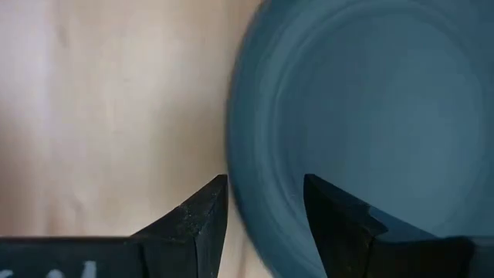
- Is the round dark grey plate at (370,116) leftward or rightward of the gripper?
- right
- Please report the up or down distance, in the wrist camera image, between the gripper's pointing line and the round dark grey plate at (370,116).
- 0.8 in up
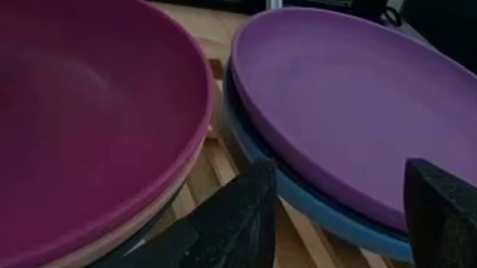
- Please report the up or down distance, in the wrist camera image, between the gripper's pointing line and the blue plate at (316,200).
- 1.9 in down
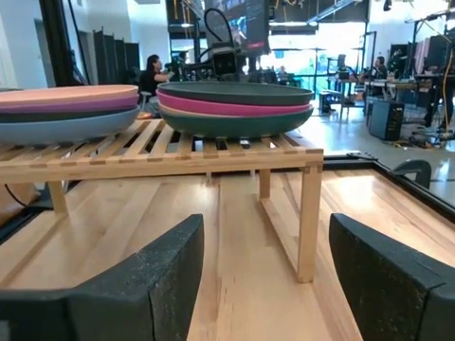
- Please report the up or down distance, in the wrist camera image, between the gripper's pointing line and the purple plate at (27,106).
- 0.5 in up
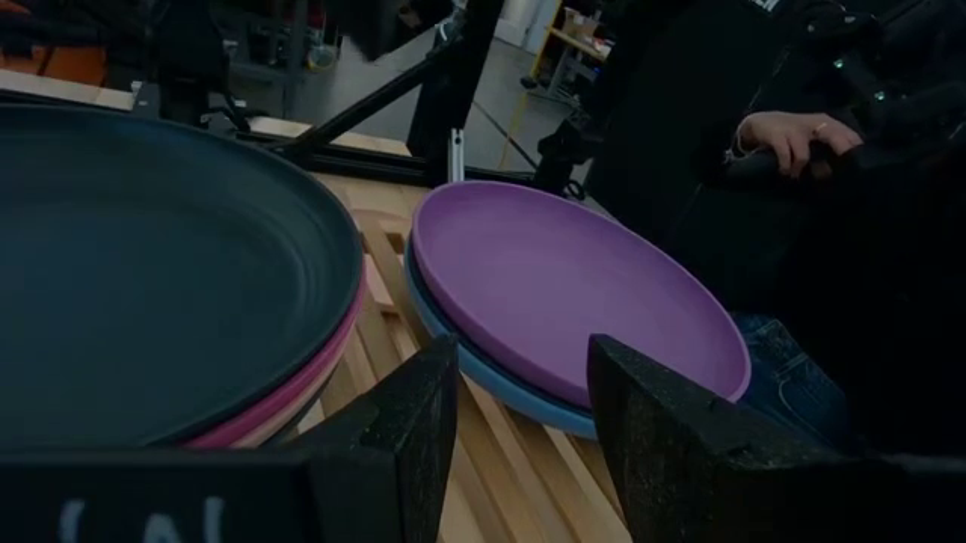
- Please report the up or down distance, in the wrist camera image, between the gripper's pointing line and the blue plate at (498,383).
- 2.0 in down
